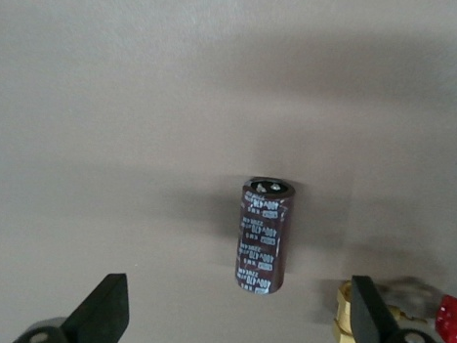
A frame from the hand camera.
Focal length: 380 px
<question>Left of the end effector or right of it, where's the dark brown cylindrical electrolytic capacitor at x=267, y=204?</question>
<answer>right</answer>
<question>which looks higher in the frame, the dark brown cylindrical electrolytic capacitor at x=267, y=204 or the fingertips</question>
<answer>the dark brown cylindrical electrolytic capacitor at x=267, y=204</answer>
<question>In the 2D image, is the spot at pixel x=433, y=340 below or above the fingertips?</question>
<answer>below</answer>
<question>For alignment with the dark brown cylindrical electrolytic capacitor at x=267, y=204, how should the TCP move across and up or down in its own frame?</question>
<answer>right 1.2 centimetres and up 3.1 centimetres</answer>
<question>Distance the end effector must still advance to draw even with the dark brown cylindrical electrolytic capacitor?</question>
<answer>approximately 4.2 centimetres</answer>
